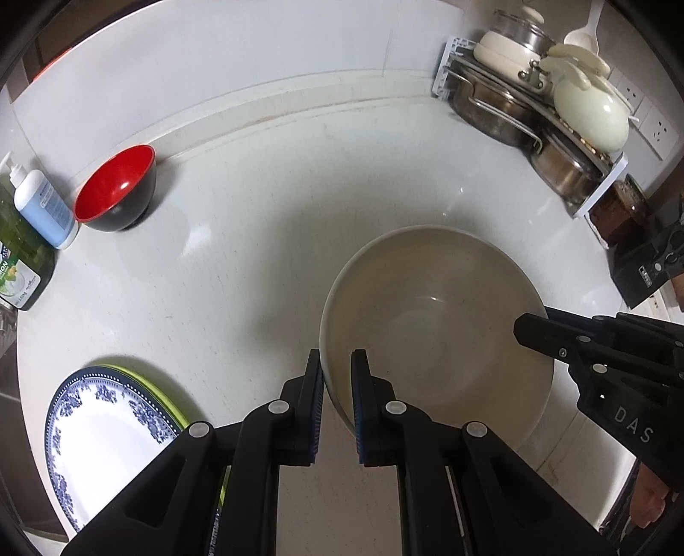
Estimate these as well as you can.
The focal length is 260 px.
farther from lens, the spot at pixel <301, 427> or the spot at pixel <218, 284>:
the spot at pixel <218, 284>
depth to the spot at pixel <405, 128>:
36 cm
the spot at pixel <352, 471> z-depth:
16 cm
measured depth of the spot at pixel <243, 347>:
20 cm
